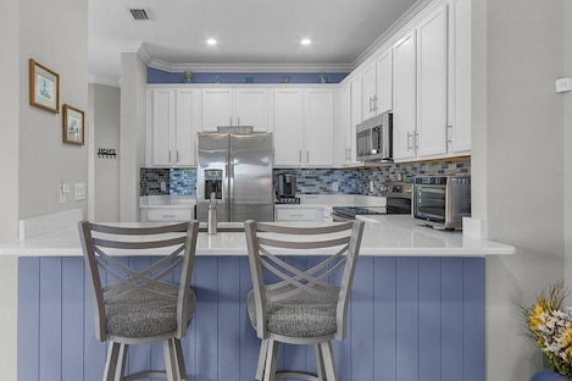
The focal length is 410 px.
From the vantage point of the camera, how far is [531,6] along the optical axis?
2.25m

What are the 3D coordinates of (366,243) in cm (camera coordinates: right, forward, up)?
(39, 201, -26)

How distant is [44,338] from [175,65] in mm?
3985

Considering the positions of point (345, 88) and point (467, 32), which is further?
point (345, 88)

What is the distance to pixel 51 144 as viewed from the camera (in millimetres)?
2452

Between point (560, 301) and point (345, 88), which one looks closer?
point (560, 301)

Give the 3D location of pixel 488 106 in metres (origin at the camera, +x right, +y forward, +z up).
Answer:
(1.05, 2.21, 0.44)

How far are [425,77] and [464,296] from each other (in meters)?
1.52

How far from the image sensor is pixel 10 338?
2044mm

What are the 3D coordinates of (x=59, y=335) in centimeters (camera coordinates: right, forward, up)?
(-120, 206, -76)

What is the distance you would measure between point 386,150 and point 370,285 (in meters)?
1.62

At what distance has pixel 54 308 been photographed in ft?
6.73

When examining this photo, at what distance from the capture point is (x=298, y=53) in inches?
193

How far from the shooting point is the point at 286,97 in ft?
17.1

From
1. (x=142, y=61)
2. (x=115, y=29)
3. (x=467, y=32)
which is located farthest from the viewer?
(x=142, y=61)

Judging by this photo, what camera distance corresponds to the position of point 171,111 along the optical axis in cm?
507

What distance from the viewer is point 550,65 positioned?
2.27 meters

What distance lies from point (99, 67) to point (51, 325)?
171 inches

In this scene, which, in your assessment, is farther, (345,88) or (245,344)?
(345,88)

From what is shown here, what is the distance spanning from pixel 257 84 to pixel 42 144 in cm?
323

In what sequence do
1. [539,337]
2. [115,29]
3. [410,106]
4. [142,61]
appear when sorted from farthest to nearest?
[142,61] → [115,29] → [410,106] → [539,337]

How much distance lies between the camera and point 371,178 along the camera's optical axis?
16.6 feet

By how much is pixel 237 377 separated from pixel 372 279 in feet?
2.94
